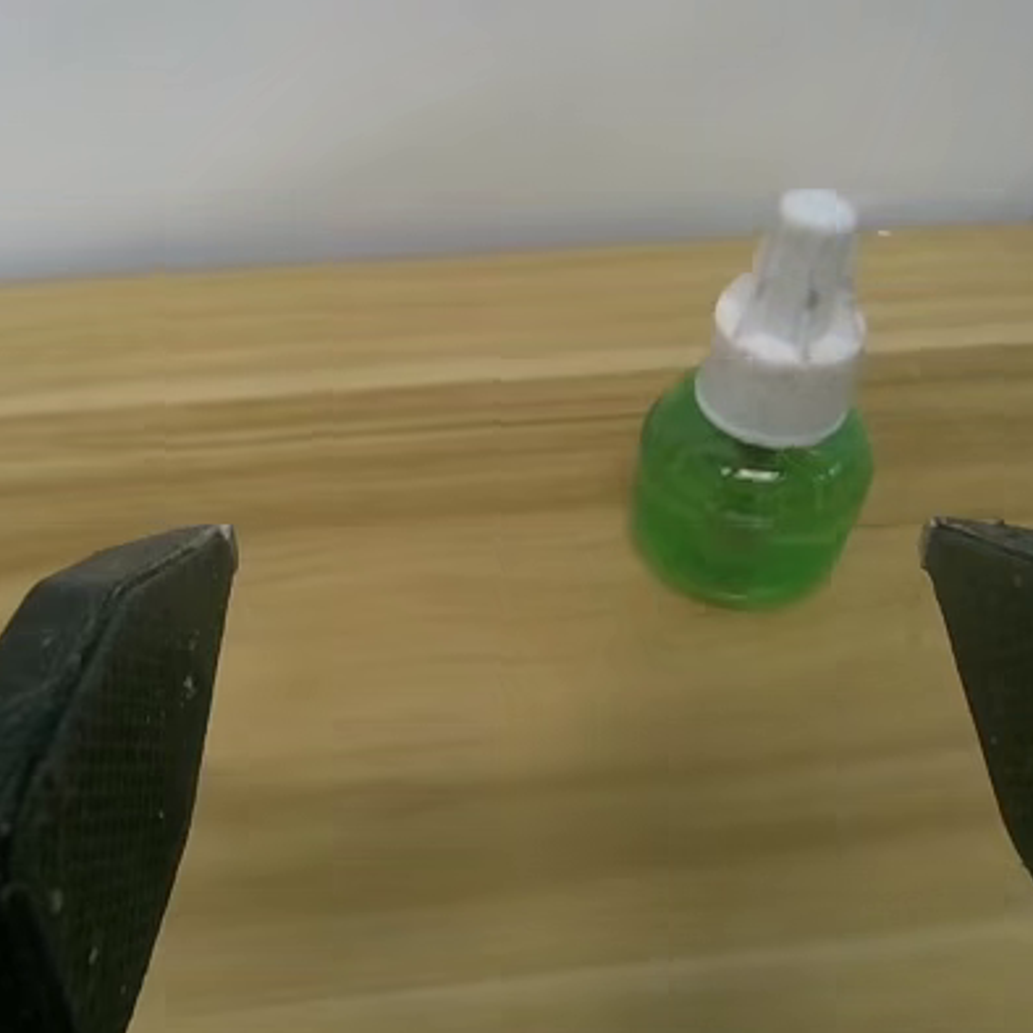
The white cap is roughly 24mm across.
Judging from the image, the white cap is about 43mm long.
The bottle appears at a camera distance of 183mm.
